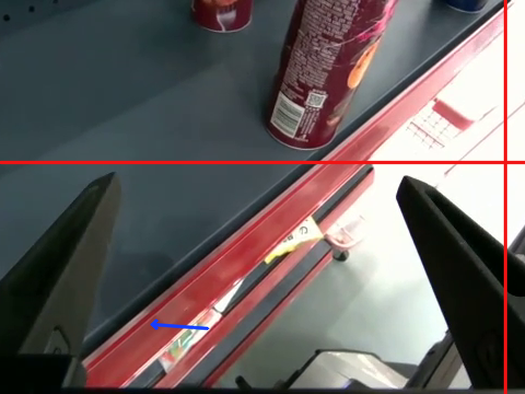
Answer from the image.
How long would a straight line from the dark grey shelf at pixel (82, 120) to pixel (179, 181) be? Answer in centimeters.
9.6

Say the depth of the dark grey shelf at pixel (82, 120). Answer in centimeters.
27.5

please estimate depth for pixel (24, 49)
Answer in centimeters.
30.5

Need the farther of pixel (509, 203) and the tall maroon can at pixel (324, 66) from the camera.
pixel (509, 203)

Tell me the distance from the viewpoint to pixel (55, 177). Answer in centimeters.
24.3

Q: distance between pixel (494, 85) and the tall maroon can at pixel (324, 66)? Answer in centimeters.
65.0

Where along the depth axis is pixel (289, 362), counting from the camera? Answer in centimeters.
106.2

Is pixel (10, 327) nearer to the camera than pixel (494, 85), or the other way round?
pixel (10, 327)

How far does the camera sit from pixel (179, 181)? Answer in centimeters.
26.1

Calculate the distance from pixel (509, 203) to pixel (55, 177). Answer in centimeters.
177.6

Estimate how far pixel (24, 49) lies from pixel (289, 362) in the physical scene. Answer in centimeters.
102.3

